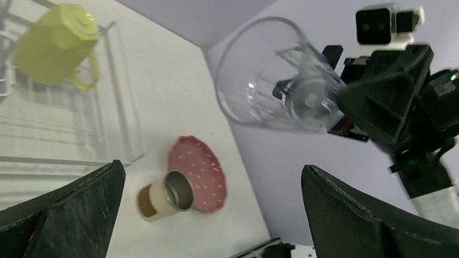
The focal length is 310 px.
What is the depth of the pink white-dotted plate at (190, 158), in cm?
75.2
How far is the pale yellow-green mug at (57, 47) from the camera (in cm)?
43.0
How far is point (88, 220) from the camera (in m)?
0.112
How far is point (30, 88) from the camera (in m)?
0.497
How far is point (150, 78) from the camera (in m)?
0.785
